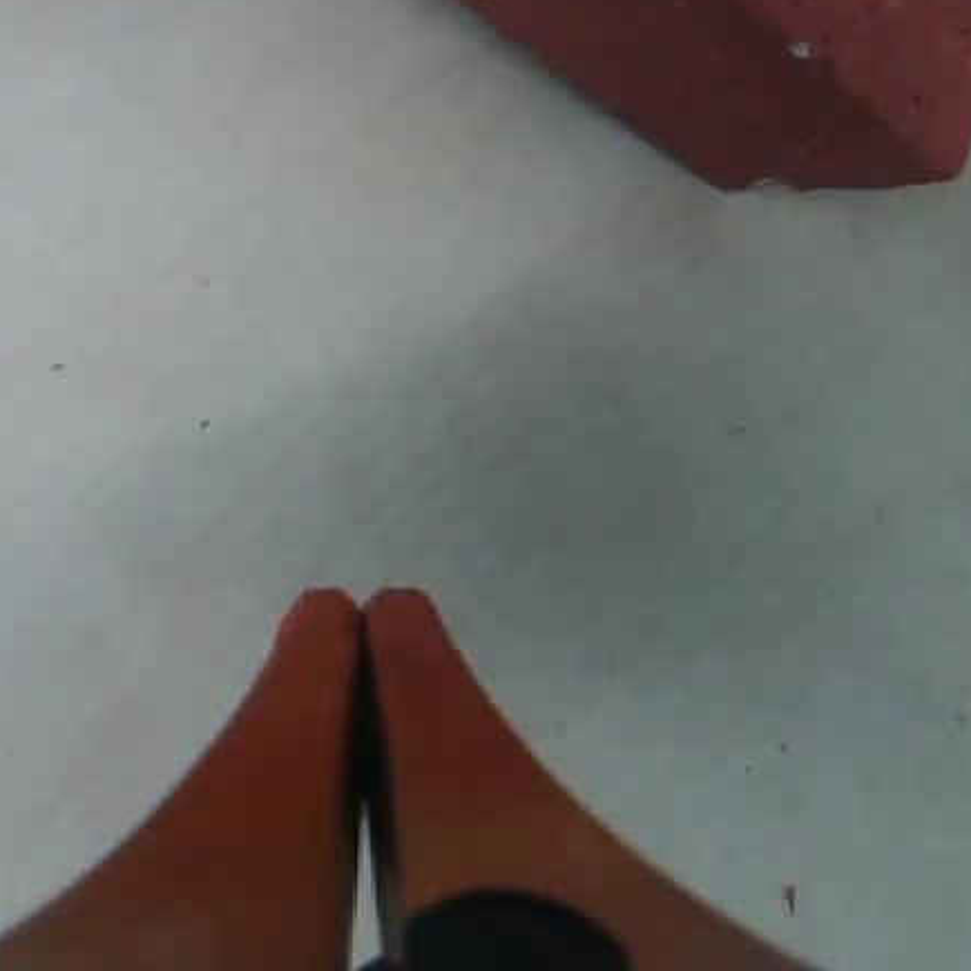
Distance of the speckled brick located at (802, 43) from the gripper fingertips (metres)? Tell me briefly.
0.114 m, roughly.
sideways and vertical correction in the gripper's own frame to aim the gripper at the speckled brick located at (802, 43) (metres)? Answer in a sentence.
You'd move 0.065 m to the right and 0.062 m up.
